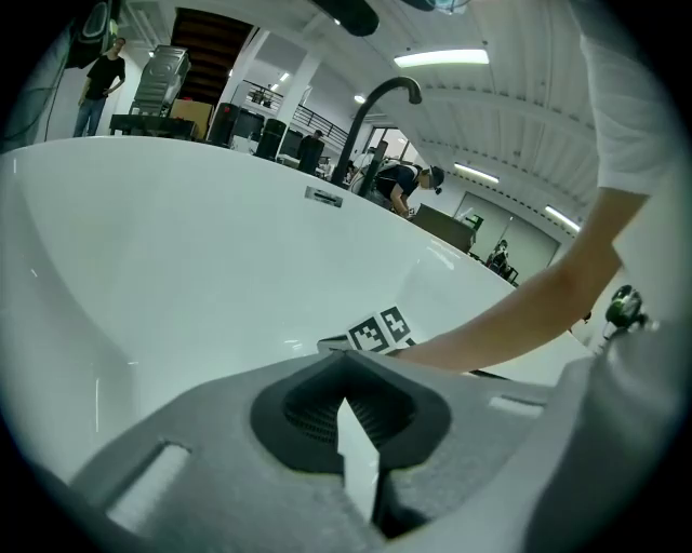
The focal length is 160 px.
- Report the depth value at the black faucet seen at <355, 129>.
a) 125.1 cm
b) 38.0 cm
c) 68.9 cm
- b
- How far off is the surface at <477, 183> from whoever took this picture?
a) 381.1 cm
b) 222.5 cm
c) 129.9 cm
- a
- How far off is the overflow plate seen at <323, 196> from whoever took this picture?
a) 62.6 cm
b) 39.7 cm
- b
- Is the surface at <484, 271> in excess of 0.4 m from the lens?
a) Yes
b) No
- a
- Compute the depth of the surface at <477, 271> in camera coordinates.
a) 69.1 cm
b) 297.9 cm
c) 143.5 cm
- a
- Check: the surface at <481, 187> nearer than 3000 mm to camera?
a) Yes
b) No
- b
